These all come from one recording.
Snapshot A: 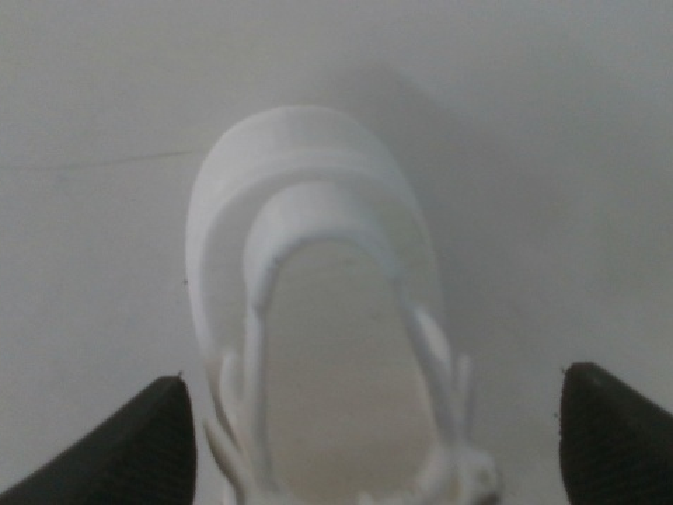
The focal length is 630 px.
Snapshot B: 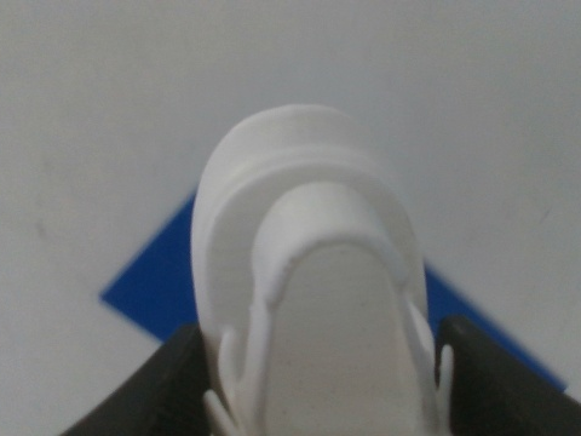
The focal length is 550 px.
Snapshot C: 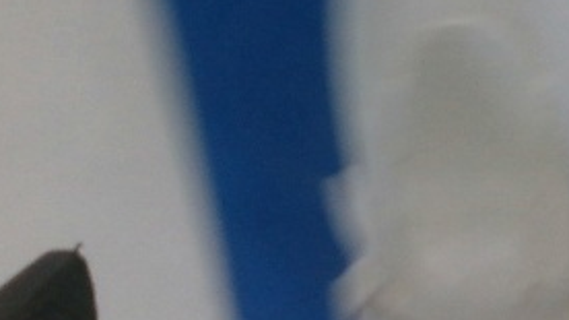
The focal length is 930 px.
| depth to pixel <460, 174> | 0.193 metres |
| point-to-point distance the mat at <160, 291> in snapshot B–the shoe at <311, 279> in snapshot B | 0.130 metres |
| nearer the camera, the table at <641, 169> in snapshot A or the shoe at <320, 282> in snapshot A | the shoe |
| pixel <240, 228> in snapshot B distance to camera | 0.176 metres |
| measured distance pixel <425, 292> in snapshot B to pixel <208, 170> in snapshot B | 0.109 metres |
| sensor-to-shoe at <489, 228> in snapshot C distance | 0.196 metres |
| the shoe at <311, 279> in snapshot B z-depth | 0.113 metres |
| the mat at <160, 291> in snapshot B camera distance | 0.228 metres |
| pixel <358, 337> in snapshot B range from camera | 0.112 metres |
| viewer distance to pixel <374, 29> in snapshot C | 0.186 metres |
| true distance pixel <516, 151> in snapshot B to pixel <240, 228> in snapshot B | 0.134 metres |
